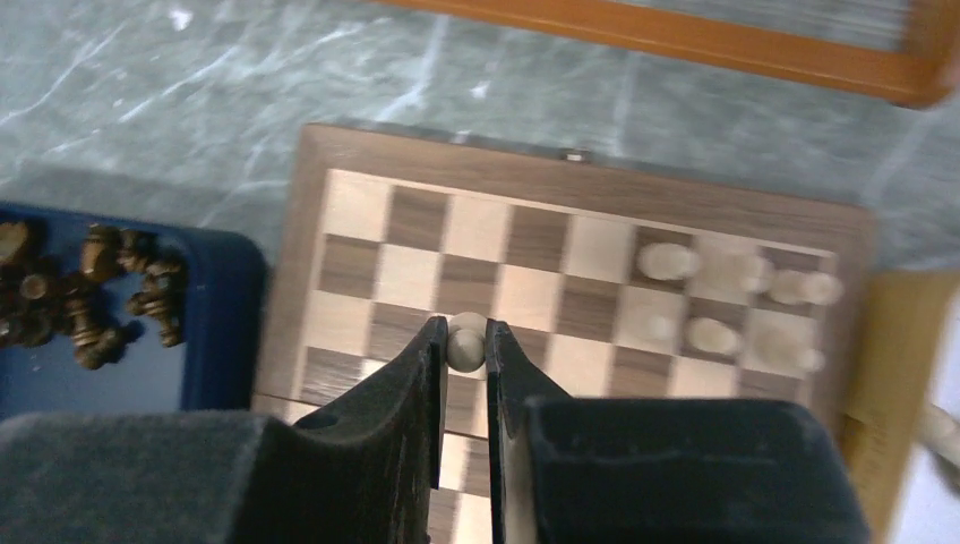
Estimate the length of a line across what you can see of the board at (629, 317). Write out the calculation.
True size: about 28.5 cm
Endpoints: (279, 267), (845, 349)
Size in the image = sqrt((845 - 279)^2 + (349 - 267)^2) = 572 px
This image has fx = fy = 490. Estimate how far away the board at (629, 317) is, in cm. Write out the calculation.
Distance = focal length * true size / size in the image = 490 * 28.5 / 572 = 24.4 cm
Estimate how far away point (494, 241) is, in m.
0.247
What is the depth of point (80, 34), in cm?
28.8
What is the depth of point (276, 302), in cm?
25.6
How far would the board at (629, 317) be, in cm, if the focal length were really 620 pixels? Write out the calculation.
Distance = focal length * true size / size in the image = 620 * 28.5 / 572 = 30.9 cm
